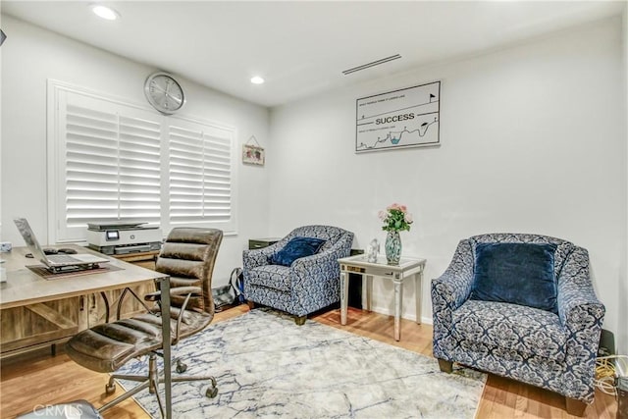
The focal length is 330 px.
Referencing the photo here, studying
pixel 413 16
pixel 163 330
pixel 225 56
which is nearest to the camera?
pixel 163 330

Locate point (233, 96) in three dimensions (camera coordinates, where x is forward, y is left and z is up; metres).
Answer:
(4.17, 1.04, 1.44)

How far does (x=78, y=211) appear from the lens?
9.36 ft

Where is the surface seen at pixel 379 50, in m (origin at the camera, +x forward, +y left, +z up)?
(2.96, -0.59, 1.44)

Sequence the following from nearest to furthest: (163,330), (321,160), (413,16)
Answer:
(163,330), (413,16), (321,160)

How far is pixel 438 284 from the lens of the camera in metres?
2.23

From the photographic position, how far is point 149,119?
3348mm

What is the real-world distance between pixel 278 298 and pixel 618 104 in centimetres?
319

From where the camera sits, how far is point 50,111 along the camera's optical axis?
2689 millimetres

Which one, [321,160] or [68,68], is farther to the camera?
[321,160]

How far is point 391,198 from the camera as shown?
3.52 meters

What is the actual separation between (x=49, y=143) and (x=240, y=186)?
2024 mm

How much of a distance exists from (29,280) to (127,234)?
1.30 m

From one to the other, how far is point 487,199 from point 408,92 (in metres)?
1.33

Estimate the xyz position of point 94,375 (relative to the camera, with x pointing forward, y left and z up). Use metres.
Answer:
(2.22, 1.49, -1.13)

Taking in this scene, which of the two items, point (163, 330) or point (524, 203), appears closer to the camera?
point (163, 330)

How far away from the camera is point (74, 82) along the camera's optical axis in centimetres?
283

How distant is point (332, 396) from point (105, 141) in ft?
9.51

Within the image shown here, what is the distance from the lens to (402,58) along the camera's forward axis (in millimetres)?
3109

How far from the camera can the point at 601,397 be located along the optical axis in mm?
2008

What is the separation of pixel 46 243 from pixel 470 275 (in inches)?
136

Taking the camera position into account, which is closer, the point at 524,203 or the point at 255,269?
the point at 524,203

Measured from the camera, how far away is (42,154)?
104 inches
